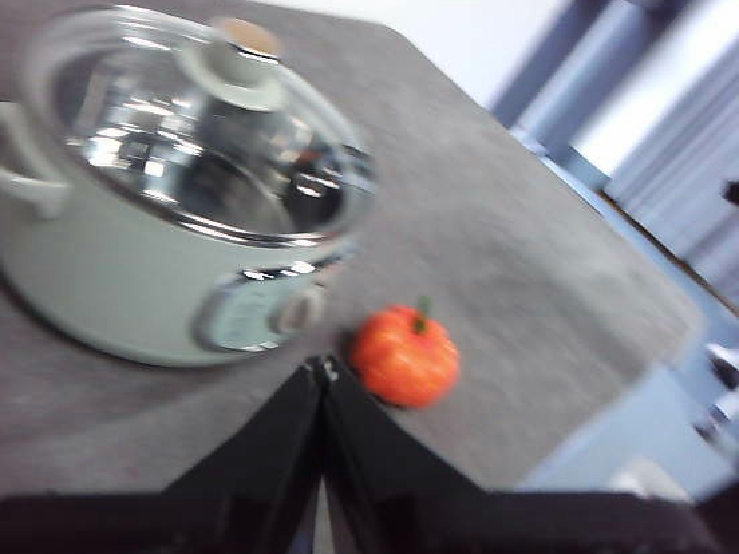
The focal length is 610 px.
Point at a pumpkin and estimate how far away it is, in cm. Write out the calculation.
Location: (406, 356)
Edge pixels: (376, 313), (434, 403)
Apparent size = √((434 - 376)² + (403 - 313)²) = 107 px
True size ≈ 8.3 cm
Distance = focal length × true size / apparent size = 610 × 8.3 / 107 = 47.3 cm
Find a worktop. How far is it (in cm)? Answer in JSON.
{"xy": [525, 265], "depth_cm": 75.0}
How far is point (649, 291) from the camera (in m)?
0.859
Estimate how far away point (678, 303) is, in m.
0.872
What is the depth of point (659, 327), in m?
0.788
